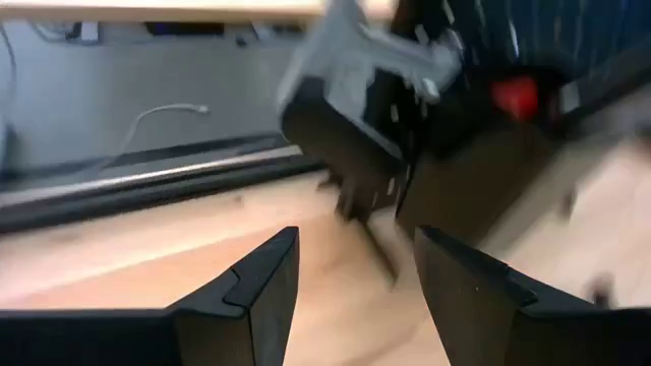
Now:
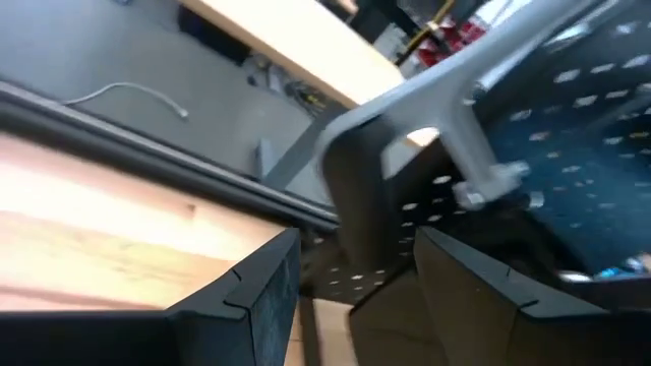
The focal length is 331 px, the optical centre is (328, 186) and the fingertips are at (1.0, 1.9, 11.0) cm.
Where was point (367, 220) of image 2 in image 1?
[356, 150]
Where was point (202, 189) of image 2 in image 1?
[236, 182]
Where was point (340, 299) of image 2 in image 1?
[386, 204]
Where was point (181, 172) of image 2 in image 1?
[208, 179]
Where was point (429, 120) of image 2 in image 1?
[349, 55]
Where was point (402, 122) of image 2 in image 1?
[325, 69]
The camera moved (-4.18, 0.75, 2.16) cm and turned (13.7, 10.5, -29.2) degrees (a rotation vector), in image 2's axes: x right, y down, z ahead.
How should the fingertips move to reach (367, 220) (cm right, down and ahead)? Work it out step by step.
Match in image 1: (356, 150)
Lens distortion: small
Without the rotation = (356, 150) rotated by (-13.7, -10.5, 29.2) degrees = (292, 229)
Parallax in x = 292 - 367 = -75 px
Pixels from centre = 292 - 328 = -36 px
Depth = (focal length · move right - pixels from centre · move ahead) / parallax = (331 · (-4.18) - (-36) · 2.16) / (-75) = (-1383.58 - (-77.76)) / (-75) = -1305.82 / (-75) = 17.4 cm
Right of the camera = (x - centre x) · depth / focal length = (367 - 328) · 17.4 / 331 = 2.1 cm
Down from the camera = (y - centre y) · depth / focal length = (220 - 186) · 17.4 / 331 = 1.8 cm
From the fingertips = (right, down, depth) - fingertips = (2.1, 1.8, 17.4) - (1.0, 1.9, 11.0) = (1.1, -0.1, 6.4) cm
Between the fingers? no
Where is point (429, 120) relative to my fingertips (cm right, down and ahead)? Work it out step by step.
Match in image 1: (349, 55)
Lens distortion: small
Without the rotation = (349, 55) rotated by (-13.7, -10.5, 29.2) degrees = (329, 148)
Parallax in x = 329 - 429 = -100 px
Pixels from centre = 329 - 328 = 1 px
Depth = (focal length · move right - pixels from centre · move ahead) / parallax = (331 · (-4.18) - 1 · 2.16) / (-100) = (-1383.58 - 2.16) / (-100) = -1385.74 / (-100) = 13.9 cm
Right of the camera = (x - centre x) · depth / focal length = (429 - 328) · 13.9 / 331 = 4.2 cm
Down from the camera = (y - centre y) · depth / focal length = (120 - 186) · 13.9 / 331 = -2.8 cm
From the fingertips = (right, down, depth) - fingertips = (4.2, -2.8, 13.9) - (1.0, 1.9, 11.0) = (3.2, -4.7, 2.9) cm
Between the fingers? no
